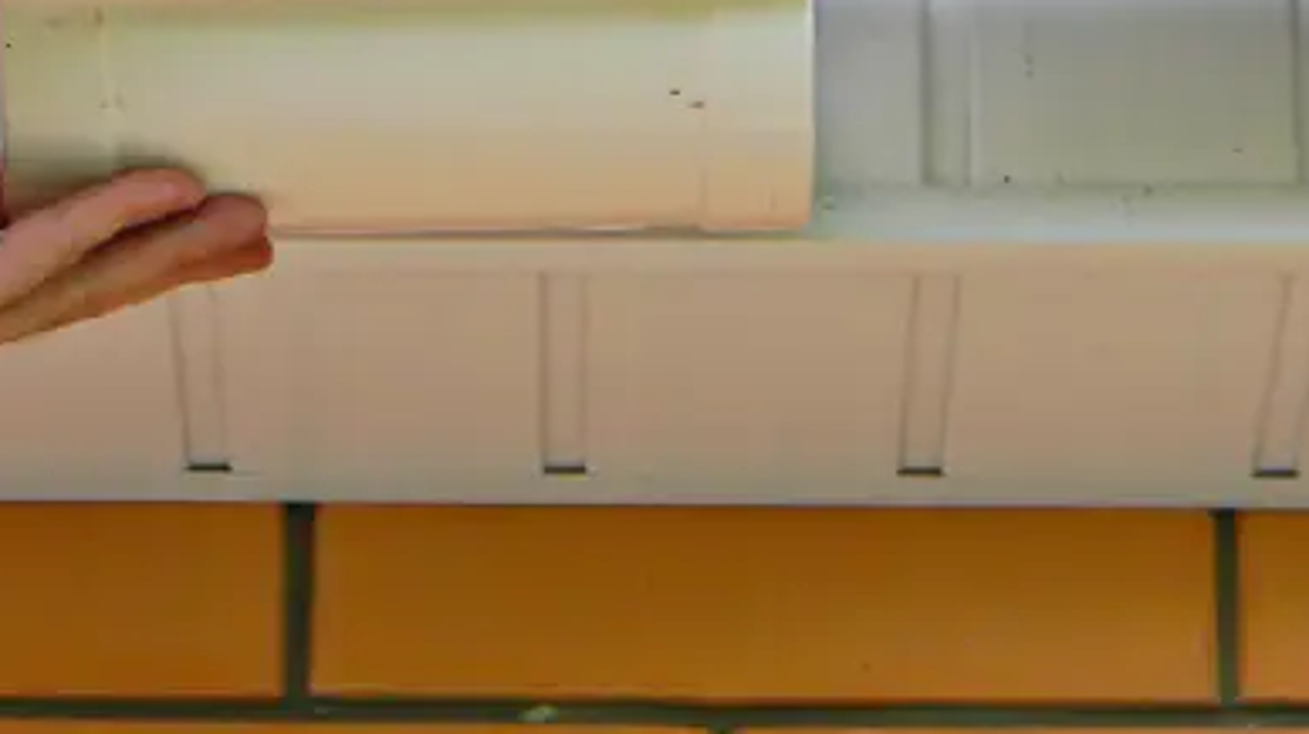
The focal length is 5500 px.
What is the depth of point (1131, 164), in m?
1.55
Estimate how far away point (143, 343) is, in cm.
163.2
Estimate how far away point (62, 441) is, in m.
1.67
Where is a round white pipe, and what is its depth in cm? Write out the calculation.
Pixel: (421, 55)
Endpoints: (1, 49), (806, 69)
Apparent size = √((806 − 1)² + (69 − 49)²) = 805 px
Actual size ≈ 21.0 cm
Distance from the camera = focal length × actual size / apparent size = 5500 × 21.0 / 805 = 143.5 cm
